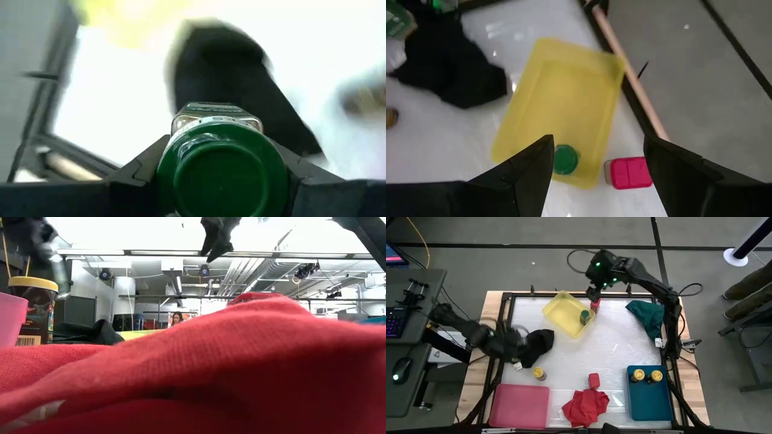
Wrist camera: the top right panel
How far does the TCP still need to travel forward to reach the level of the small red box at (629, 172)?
Still 0.157 m.
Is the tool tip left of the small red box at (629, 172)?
Yes.
